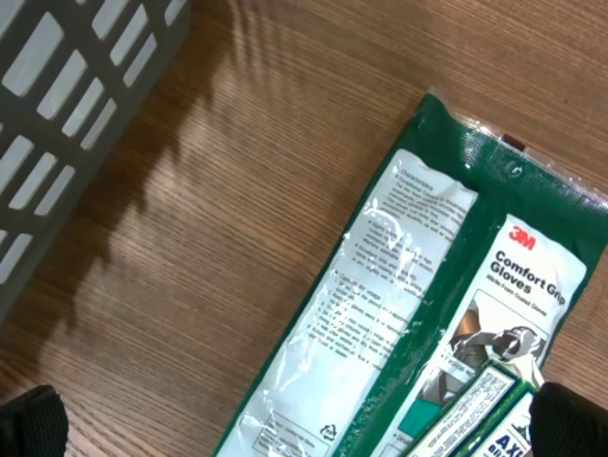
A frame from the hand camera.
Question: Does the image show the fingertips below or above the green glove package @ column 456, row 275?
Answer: below

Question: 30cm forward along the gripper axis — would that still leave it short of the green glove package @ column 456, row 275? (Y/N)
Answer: N

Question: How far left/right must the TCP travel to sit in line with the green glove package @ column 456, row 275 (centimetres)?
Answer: right 8.2cm

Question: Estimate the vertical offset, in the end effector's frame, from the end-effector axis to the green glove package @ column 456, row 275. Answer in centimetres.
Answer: down 4.5cm

